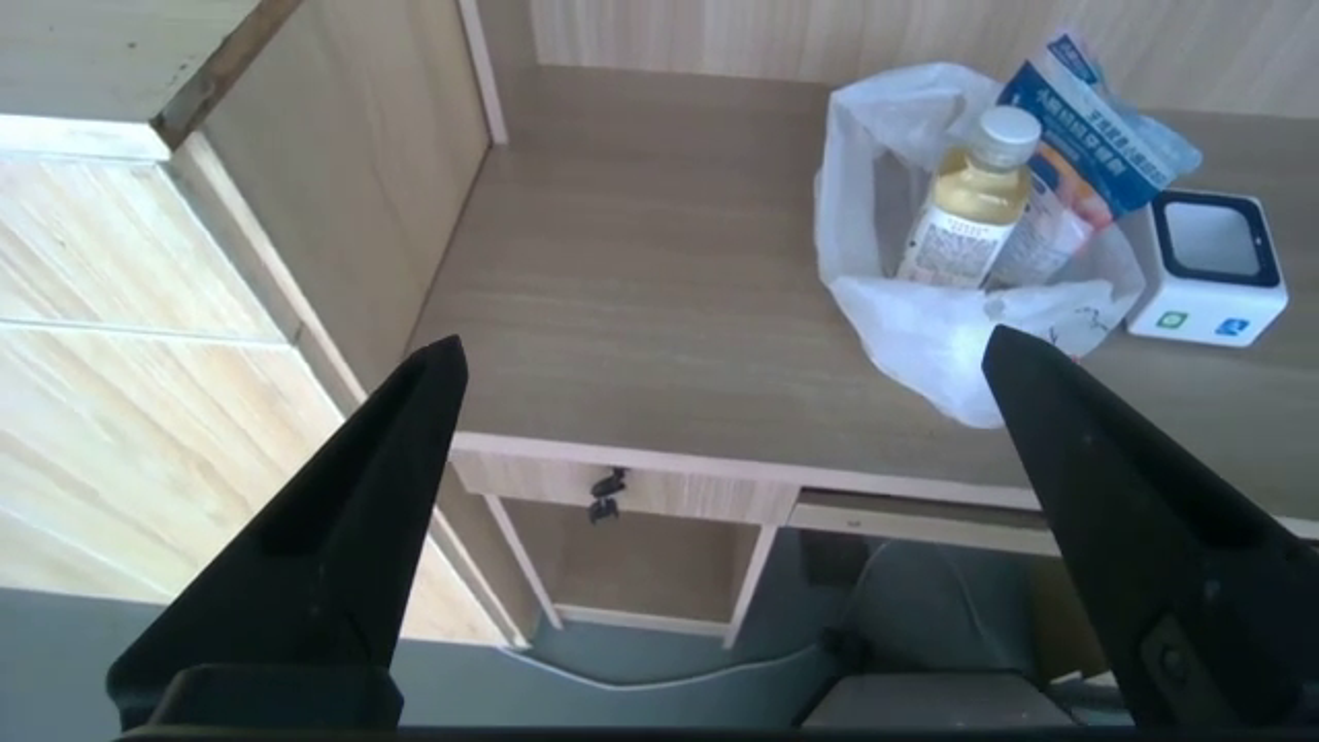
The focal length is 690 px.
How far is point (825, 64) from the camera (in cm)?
73.3
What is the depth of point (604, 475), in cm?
54.6
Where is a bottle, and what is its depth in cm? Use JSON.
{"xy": [977, 196], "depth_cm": 44.8}
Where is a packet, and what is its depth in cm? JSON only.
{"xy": [1109, 157], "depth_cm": 47.3}
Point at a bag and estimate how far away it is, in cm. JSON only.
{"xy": [903, 112], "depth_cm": 60.0}
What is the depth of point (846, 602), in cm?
114.5
